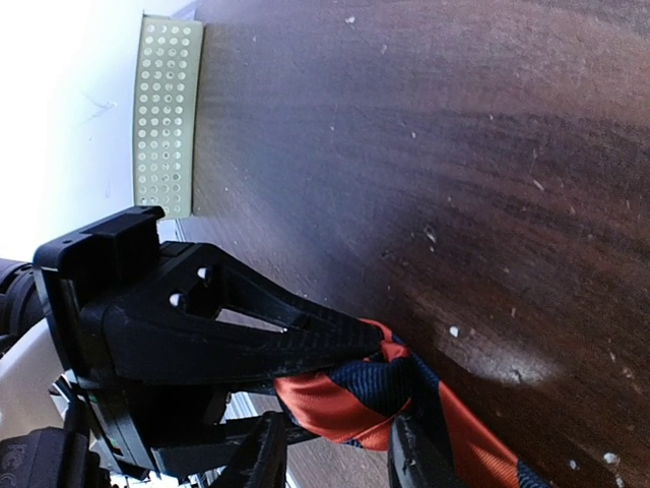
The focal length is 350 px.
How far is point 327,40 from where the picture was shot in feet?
0.430

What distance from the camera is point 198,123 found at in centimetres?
38.9

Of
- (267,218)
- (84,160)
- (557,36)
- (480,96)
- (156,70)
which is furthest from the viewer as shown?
(84,160)

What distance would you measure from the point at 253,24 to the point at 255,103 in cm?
6.4

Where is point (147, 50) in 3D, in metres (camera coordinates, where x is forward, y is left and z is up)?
(0.333, 0.221, 0.232)

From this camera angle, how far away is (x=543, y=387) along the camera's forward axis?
2.57 inches

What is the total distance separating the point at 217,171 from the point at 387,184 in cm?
23.7

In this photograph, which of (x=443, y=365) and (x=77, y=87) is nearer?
(x=443, y=365)

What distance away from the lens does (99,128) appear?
0.503m

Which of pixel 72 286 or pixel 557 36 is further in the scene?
pixel 72 286

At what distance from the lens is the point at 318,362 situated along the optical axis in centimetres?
9.6

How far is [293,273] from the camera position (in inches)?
7.00

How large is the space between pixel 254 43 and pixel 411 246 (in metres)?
0.190

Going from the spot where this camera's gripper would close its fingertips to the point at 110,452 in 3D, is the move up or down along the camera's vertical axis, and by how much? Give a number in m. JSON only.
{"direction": "down", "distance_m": 0.028}

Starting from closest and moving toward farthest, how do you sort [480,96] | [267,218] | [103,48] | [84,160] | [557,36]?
[557,36], [480,96], [267,218], [103,48], [84,160]

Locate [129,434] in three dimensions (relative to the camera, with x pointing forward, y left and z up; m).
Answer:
(0.092, 0.069, -0.066)

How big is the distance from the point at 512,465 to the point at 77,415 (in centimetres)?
12.7

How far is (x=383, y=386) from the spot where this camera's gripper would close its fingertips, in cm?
1.9

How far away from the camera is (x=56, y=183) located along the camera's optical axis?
0.497 m

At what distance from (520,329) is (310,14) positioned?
157 mm

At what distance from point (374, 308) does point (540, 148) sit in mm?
78

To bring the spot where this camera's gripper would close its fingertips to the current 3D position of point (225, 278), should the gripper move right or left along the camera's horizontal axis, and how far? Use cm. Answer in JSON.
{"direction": "left", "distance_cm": 4.1}

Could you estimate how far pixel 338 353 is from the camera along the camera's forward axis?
9.8 cm

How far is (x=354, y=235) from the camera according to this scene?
12.8 centimetres

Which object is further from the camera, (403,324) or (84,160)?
(84,160)

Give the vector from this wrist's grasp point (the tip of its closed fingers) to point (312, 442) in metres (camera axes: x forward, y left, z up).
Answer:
(0.087, 0.012, -0.063)

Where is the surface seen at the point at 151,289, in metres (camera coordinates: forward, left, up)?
(0.093, 0.053, -0.014)
